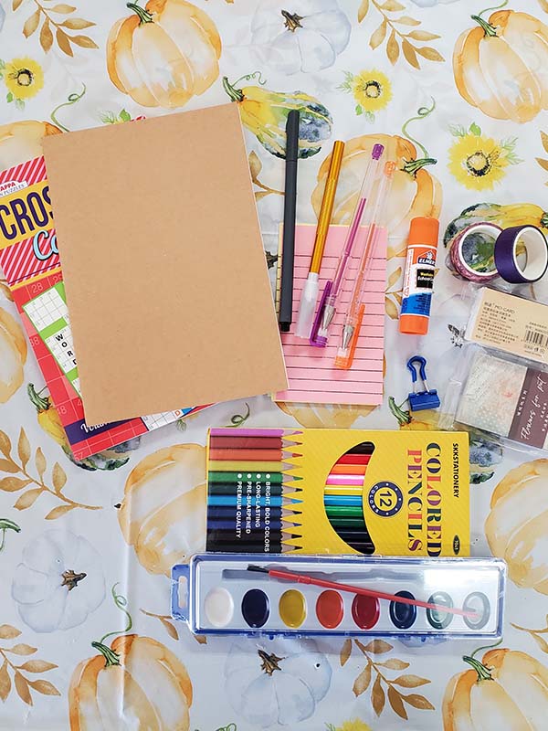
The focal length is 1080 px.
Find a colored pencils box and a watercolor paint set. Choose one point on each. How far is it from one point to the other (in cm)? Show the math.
Colored pencils box: pixel (337, 492), depth: about 77.0 cm
Watercolor paint set: pixel (339, 594), depth: about 74.8 cm
Difference across the image: about 6.8 cm
Depth difference = 77.0 - 74.8 = 2.2 cm
Distance = sqrt(difference across the image^2 + depth difference^2) = sqrt(6.8^2 + 2.2^2) = 7.1 cm
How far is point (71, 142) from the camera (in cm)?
78.7
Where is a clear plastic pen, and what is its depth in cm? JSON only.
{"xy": [364, 270], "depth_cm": 78.7}
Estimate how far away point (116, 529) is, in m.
0.773
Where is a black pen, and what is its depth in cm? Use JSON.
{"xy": [289, 223], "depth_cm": 77.9}
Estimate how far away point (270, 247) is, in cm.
79.0
